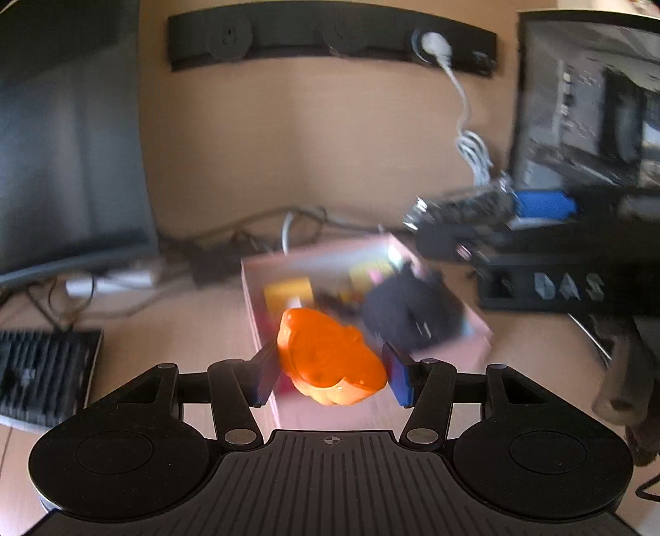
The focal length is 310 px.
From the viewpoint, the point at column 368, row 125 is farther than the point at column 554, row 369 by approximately 139 millimeters.
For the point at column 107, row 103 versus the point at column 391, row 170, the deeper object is the point at column 391, row 170.
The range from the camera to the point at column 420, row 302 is 257 millimeters.
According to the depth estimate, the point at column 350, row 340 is 133 millimeters from the camera.
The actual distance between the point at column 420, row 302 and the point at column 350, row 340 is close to 141 millimeters.
